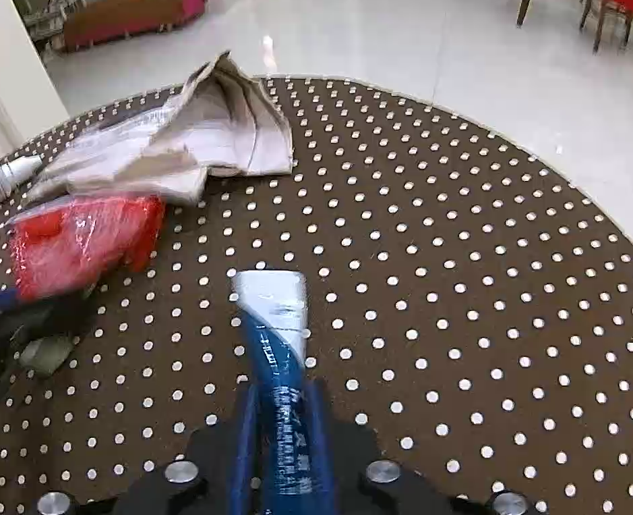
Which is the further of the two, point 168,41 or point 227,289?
point 168,41

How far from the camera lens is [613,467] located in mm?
94

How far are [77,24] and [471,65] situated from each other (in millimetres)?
3163

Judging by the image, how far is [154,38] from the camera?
270.4 centimetres

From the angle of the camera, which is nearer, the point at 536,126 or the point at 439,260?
the point at 439,260

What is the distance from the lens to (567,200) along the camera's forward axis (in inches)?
6.46

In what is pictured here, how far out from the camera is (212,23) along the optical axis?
267.2 cm

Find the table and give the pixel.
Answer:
[483, 312]

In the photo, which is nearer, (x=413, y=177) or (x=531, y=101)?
(x=413, y=177)

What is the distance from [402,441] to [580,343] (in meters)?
0.073

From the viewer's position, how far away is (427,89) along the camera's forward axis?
1670 mm

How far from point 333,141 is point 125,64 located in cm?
288.4

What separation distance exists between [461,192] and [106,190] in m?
0.155

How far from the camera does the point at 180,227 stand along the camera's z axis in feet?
0.584

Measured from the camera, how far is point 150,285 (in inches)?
6.22

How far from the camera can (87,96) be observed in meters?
2.207

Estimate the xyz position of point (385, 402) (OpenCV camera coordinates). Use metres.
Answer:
(0.022, 0.043, 0.120)

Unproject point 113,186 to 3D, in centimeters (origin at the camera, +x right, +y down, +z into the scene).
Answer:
(-8.9, -3.3, 16.8)
